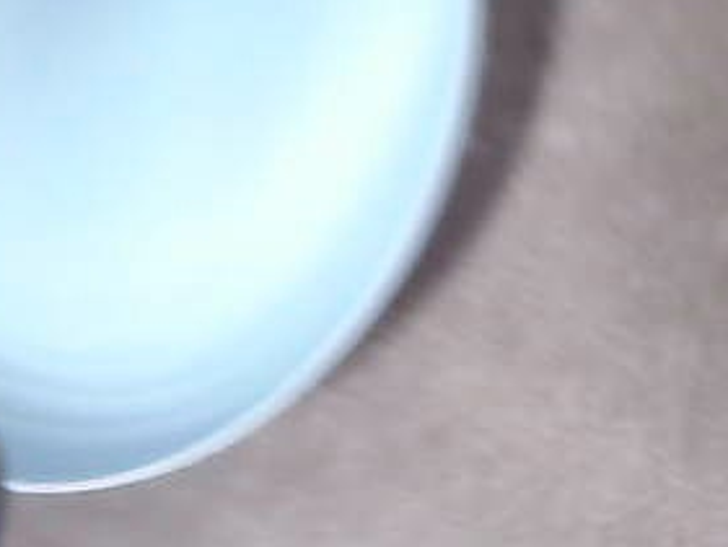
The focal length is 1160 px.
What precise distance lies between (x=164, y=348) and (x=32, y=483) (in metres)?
0.041

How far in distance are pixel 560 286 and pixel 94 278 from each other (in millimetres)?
114

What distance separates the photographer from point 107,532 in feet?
0.928

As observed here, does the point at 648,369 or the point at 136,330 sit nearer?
the point at 648,369

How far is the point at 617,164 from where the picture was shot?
240mm

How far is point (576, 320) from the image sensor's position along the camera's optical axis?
0.796 feet

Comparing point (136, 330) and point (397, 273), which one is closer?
point (397, 273)

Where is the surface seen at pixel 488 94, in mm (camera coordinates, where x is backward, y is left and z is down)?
(-251, -27, -39)

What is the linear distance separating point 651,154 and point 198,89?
0.351ft

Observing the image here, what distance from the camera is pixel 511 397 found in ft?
0.811

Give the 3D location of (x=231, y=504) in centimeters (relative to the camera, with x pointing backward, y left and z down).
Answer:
(-27.1, 3.0, 5.3)

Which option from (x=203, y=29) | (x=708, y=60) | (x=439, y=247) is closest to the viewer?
(x=708, y=60)

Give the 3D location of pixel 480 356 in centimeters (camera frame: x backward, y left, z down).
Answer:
(-25.0, -2.5, 1.8)

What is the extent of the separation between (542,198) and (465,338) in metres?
0.034

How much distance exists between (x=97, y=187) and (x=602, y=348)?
5.03 inches

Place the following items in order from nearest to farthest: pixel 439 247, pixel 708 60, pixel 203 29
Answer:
pixel 708 60 → pixel 439 247 → pixel 203 29

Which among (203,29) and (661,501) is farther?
(203,29)

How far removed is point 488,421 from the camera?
0.249 meters

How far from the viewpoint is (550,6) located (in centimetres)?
24.6

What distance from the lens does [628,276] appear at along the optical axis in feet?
0.784

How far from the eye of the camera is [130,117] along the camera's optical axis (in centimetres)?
28.2

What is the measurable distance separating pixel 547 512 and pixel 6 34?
6.97 inches

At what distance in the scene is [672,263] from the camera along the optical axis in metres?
0.235
